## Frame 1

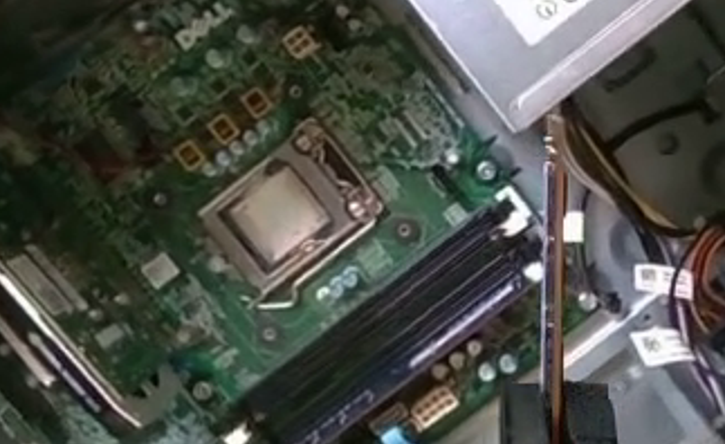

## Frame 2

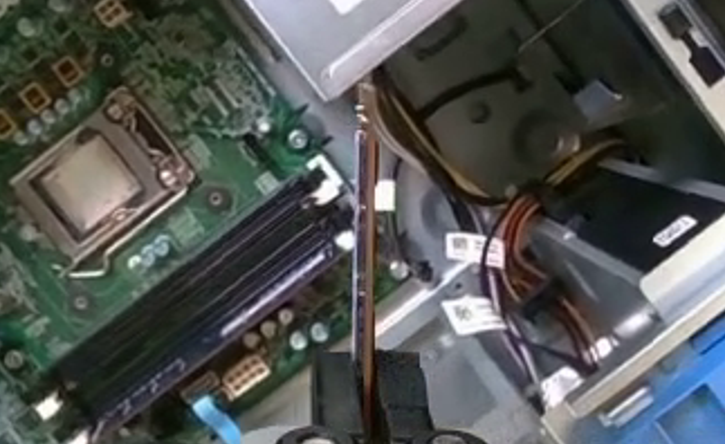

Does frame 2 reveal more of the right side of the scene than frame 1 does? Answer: yes
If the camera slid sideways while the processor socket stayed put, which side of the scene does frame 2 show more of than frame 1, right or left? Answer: right
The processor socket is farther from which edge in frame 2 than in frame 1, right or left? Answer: right
